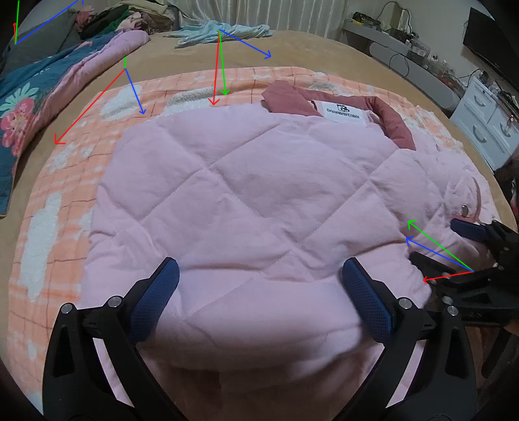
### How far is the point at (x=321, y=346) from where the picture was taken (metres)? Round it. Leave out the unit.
0.08

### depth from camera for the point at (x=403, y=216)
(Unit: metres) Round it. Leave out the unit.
0.12

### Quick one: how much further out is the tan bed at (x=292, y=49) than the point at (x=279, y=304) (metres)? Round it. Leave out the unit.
0.48

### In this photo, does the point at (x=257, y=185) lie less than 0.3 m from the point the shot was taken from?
yes

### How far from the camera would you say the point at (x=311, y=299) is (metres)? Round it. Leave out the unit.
0.09

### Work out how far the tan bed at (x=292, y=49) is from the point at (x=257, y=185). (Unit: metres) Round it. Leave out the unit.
0.74

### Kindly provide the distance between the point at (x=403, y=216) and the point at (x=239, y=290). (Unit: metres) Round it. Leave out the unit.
0.12

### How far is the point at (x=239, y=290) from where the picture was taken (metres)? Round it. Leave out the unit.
0.09

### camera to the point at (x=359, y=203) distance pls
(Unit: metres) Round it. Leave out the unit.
0.12

